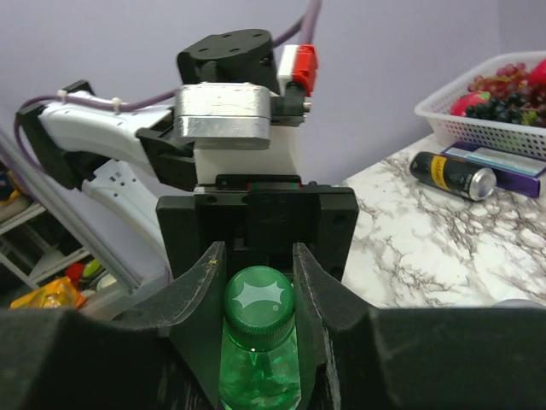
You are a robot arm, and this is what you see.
The dark can — how wide is it in reality (mm)?
=> 57
How long is it, the dark can (mm)?
=> 148
Where along the depth axis is the dark can, counting from the camera (mm)?
=> 538
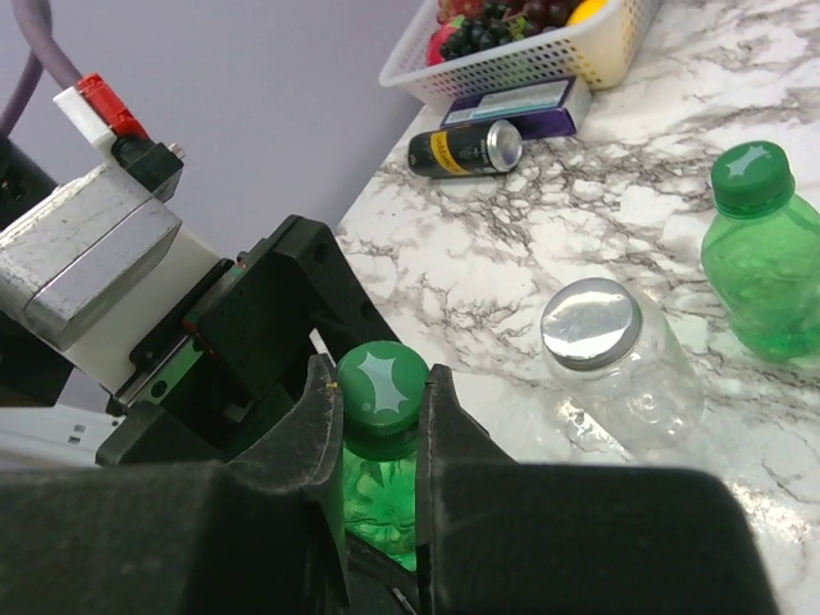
Where along the depth axis is the green bottle cap at (752, 180), counting from the camera (mm)?
=> 218
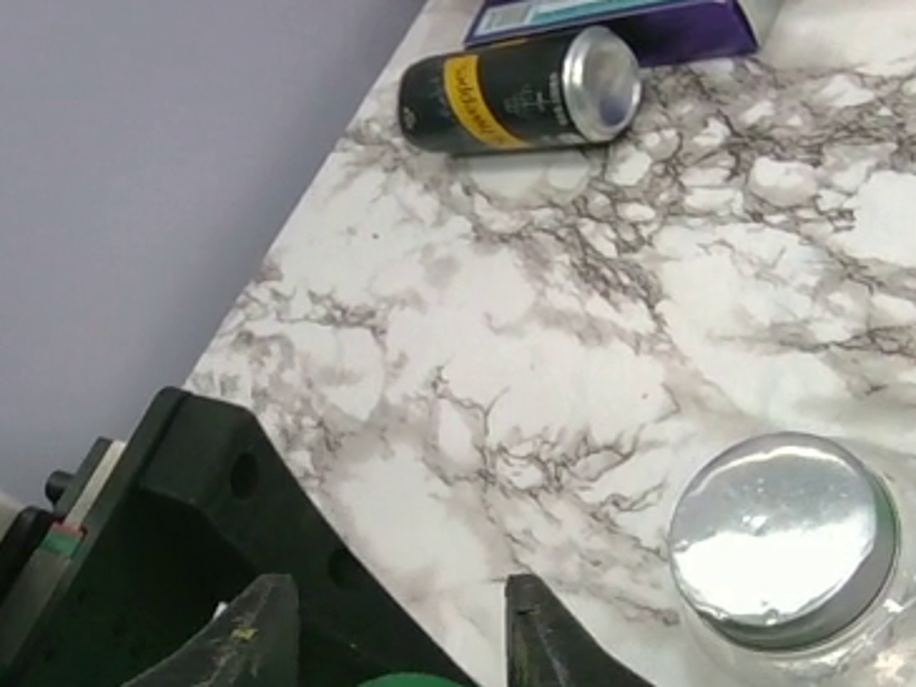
Where along the depth axis is the yellow label, counting from the camera (mm)?
=> 544
